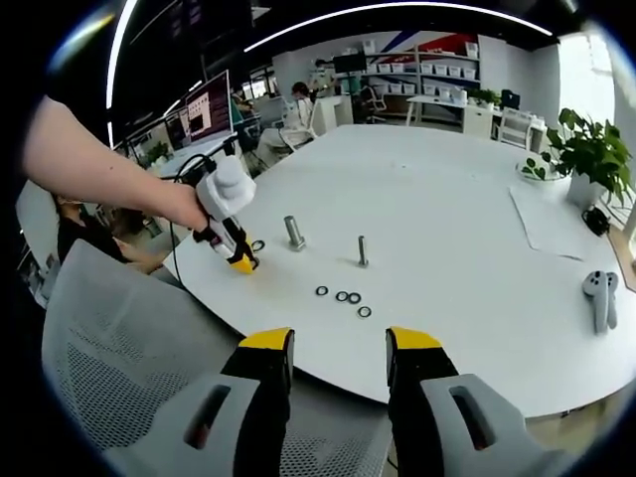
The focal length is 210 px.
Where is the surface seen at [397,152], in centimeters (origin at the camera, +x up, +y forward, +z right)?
(31.6, 69.9, 24.8)

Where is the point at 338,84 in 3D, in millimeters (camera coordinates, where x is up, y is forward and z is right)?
(3948, 4334, 220)

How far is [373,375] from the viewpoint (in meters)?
0.209

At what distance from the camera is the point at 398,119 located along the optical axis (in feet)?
15.096

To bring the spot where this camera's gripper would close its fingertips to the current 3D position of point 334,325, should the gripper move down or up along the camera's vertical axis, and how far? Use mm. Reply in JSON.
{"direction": "down", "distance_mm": 65}

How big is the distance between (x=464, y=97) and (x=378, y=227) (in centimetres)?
384.8

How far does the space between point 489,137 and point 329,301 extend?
3.581 metres

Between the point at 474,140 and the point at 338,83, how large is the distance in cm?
500.2

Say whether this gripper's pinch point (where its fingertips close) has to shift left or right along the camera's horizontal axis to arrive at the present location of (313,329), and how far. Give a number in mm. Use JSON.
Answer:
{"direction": "left", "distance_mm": 34}

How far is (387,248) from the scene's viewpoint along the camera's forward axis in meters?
0.359

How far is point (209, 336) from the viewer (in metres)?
0.274

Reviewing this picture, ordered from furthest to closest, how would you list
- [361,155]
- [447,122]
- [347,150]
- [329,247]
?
[447,122], [347,150], [361,155], [329,247]

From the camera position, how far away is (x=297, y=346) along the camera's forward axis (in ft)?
0.830

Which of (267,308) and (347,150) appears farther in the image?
(347,150)

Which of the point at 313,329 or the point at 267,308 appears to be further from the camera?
the point at 267,308

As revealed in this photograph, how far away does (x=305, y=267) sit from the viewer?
1.178 ft

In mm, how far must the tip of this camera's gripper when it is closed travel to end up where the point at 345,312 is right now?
163

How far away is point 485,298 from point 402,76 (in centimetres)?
657.9

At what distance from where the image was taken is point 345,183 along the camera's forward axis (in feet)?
1.863

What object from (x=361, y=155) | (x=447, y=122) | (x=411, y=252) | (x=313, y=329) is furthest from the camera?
(x=447, y=122)

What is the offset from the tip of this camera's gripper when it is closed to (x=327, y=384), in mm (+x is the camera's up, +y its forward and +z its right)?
(-125, 85, -14)

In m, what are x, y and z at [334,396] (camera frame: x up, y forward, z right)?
(-0.191, 0.200, 0.006)

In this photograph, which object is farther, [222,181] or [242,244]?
[242,244]

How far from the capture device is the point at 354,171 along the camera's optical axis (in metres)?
0.619

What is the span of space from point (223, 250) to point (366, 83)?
6.351 meters

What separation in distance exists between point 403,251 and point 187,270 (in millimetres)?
468

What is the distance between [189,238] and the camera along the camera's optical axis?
1.667 ft
